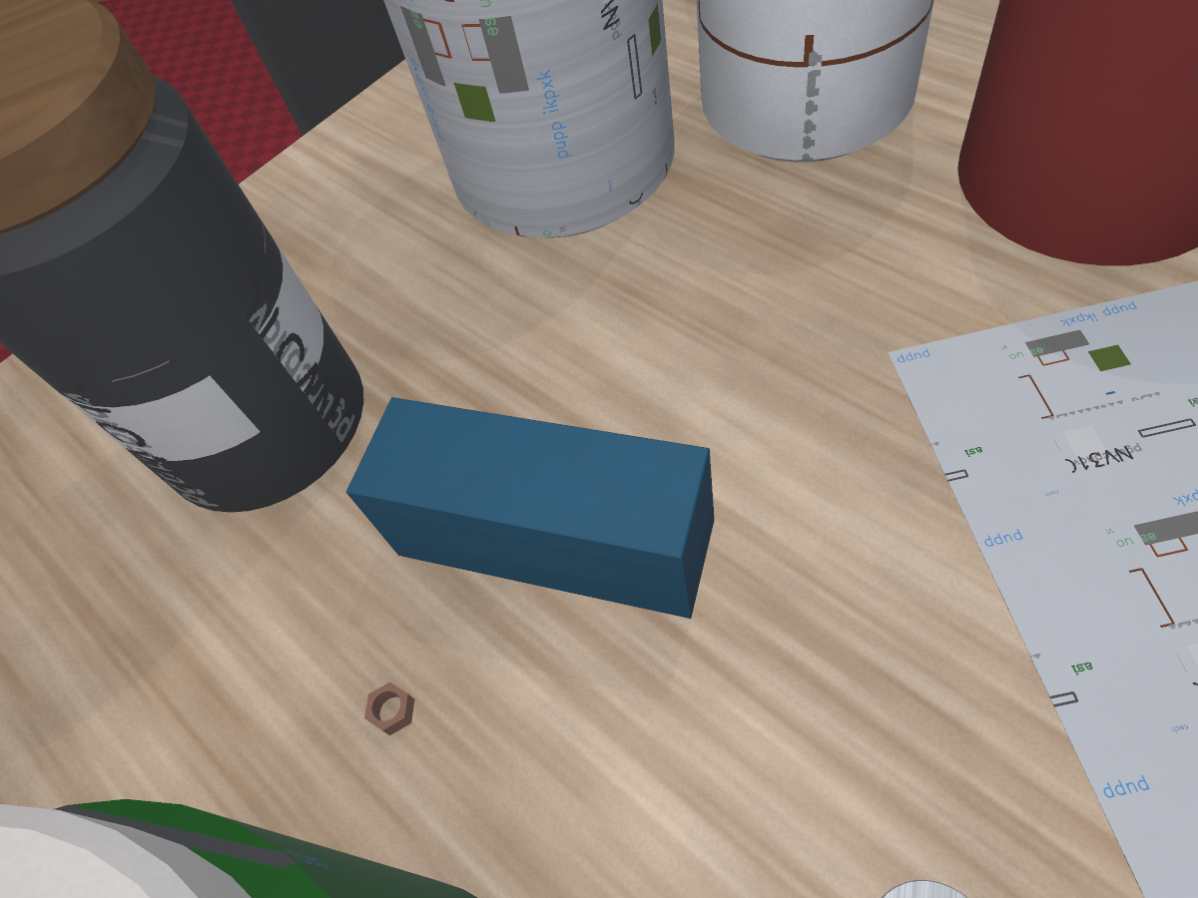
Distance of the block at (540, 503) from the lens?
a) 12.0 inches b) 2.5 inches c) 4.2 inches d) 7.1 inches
d
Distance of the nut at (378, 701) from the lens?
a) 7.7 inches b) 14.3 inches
a
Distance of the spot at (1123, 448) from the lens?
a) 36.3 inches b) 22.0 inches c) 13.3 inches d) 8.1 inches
d
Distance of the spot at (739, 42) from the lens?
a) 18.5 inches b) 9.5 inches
b
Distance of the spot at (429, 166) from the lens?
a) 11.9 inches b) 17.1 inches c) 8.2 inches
a
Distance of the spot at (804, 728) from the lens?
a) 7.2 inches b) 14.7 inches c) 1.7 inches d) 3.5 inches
a
